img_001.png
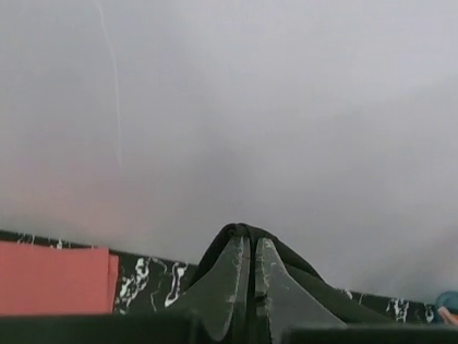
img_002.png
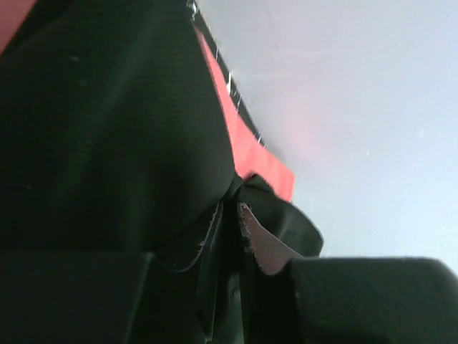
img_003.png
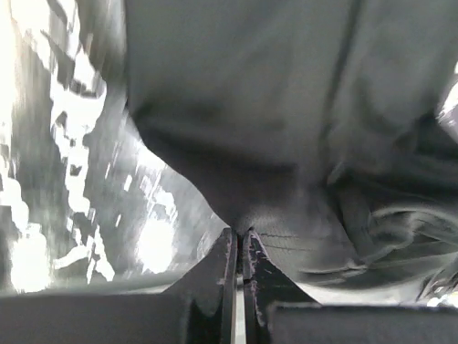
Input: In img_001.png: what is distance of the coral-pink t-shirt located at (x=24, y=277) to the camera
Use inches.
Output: 29.0 inches.
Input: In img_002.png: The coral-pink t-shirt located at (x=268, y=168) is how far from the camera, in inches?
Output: Approximately 7.6 inches.
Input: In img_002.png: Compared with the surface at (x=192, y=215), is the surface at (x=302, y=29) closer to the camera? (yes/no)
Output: No.
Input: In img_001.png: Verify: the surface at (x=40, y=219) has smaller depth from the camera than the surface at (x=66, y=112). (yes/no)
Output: No.
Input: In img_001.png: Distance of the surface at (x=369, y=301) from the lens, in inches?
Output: Somewhere near 37.0 inches.
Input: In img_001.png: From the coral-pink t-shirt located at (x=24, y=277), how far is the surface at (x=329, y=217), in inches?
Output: Roughly 21.6 inches in a straight line.
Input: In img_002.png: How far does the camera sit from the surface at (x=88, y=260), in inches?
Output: The camera is 1.3 inches from the surface at (x=88, y=260).
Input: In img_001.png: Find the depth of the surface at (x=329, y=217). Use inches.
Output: It's roughly 31.1 inches from the lens.
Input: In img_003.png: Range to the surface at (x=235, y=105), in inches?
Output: Approximately 9.1 inches.
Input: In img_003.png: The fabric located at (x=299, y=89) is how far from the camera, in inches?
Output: Around 9.5 inches.
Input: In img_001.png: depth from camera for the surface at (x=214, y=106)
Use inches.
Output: Close to 25.1 inches.
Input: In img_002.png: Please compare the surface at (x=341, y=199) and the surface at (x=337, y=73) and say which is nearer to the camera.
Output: Pretty sure it's the surface at (x=337, y=73).
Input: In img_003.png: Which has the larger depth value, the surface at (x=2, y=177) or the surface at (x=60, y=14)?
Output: Farther: the surface at (x=2, y=177)
